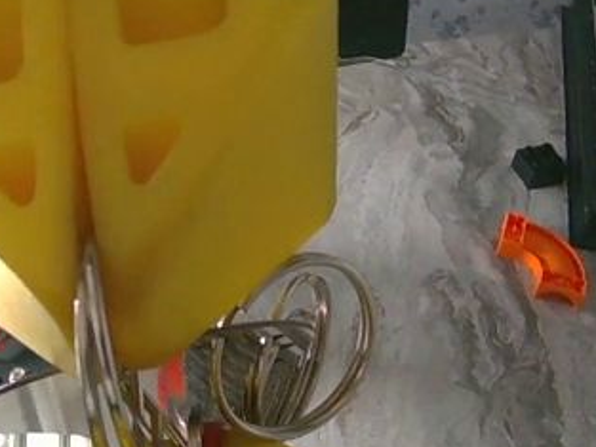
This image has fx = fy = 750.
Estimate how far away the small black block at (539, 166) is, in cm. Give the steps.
Real span ≈ 4.0 cm
Endpoints: (515, 169), (564, 163)
Span in pixels = √((564 - 515)² + (169 - 163)²) = 49 px
Depth = focal length · real span / span in pixels = 750 · 4.0 / 49 = 61.2 cm
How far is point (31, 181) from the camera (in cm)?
6.5
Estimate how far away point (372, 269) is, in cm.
58.1
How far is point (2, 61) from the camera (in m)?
0.074
